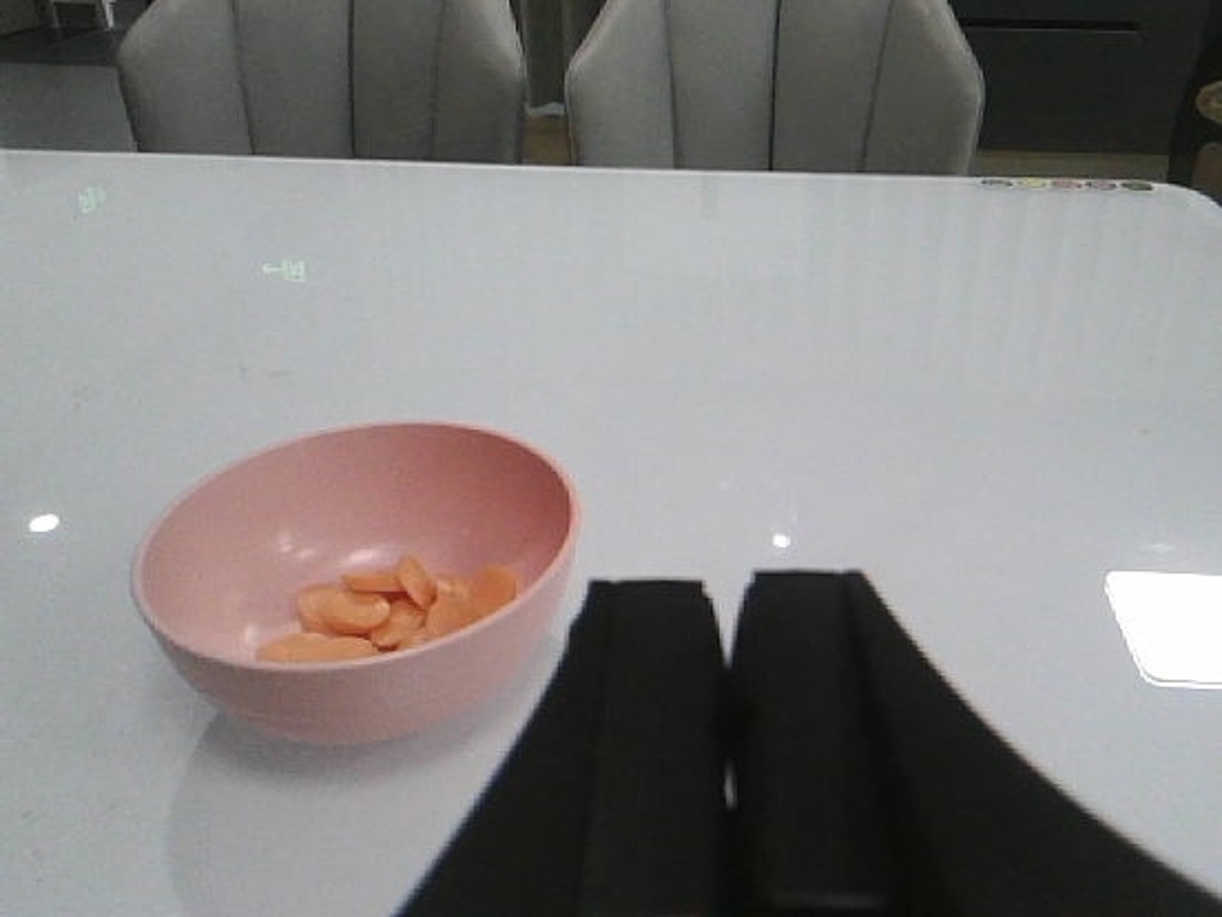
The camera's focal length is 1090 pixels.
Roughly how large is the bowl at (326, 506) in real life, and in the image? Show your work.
Actual span: about 12.7 cm
Edge pixels: (133, 583), (565, 583)
Apparent span = 565 - 133 = 432 px
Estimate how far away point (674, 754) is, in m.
0.087
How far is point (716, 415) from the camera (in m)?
0.539
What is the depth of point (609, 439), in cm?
51.5
